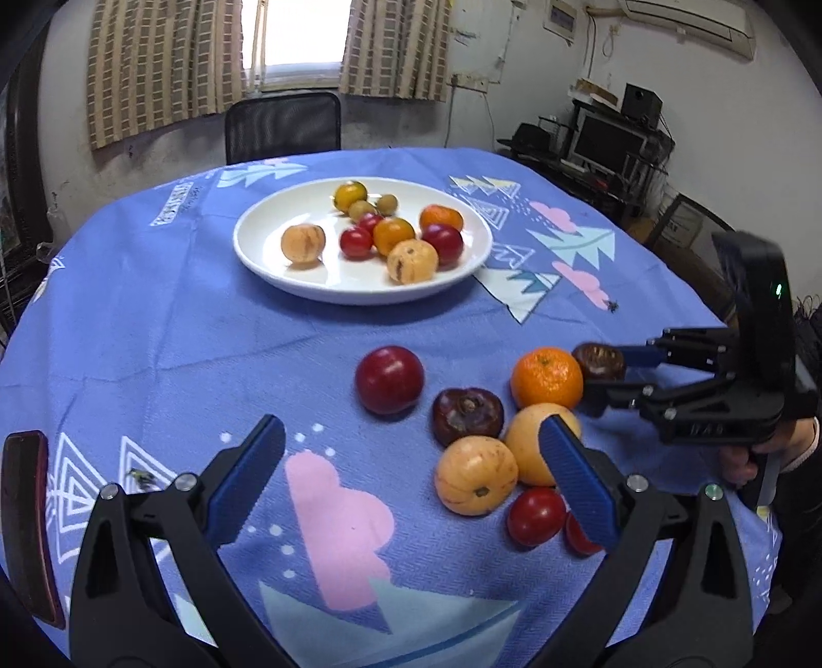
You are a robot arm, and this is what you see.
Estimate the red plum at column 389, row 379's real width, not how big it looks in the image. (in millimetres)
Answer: Somewhere near 39 millimetres.
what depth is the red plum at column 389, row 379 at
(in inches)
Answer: It's roughly 6.6 inches from the lens.
